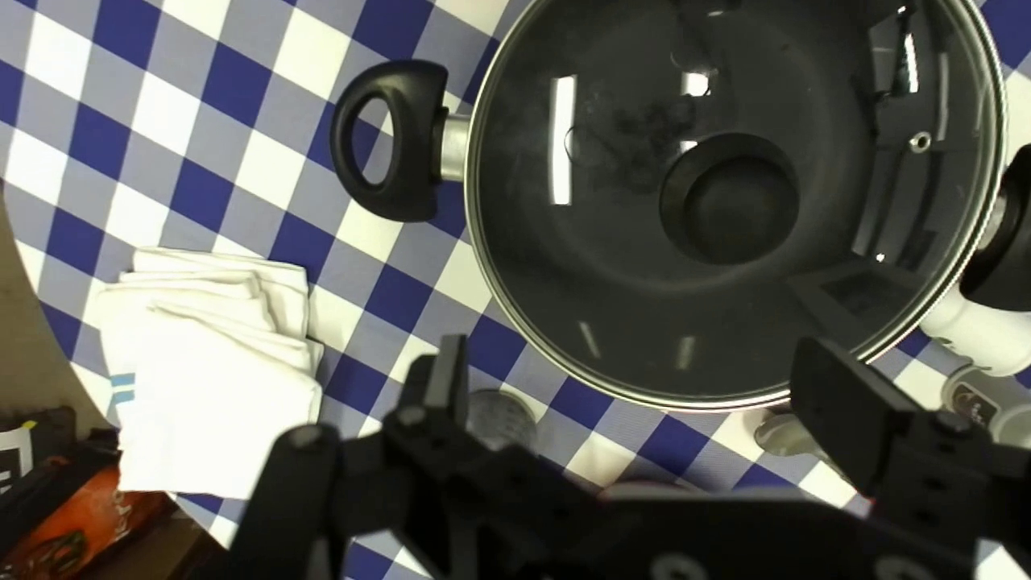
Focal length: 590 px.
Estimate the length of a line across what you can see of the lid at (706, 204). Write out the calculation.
Real size ≈ 24.4 cm
Edges: (469, 204), (989, 204)
Size in the image = 989 - 469 = 520 px
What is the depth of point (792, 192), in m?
0.243
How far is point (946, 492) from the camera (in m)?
0.090
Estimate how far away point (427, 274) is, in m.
0.445
